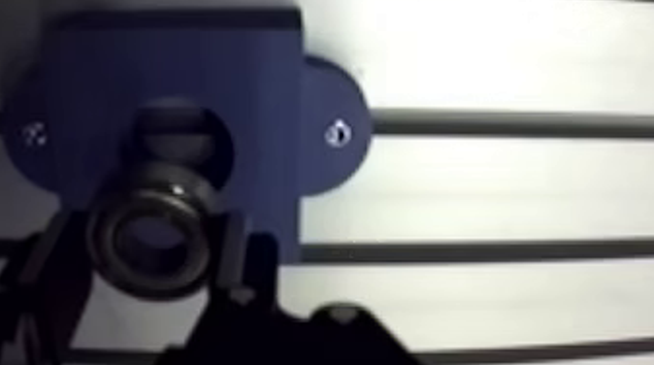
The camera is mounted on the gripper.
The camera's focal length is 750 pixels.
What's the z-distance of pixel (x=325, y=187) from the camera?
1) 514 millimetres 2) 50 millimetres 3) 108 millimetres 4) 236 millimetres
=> 4
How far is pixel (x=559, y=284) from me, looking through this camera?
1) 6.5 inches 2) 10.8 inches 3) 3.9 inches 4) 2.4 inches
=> 2
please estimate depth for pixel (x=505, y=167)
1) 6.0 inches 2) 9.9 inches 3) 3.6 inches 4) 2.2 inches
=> 2
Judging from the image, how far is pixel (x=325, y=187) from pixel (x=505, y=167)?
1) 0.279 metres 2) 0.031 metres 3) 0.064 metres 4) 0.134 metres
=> 3
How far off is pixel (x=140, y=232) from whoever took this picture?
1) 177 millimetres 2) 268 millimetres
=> 1
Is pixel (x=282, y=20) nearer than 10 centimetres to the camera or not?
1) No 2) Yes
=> 1
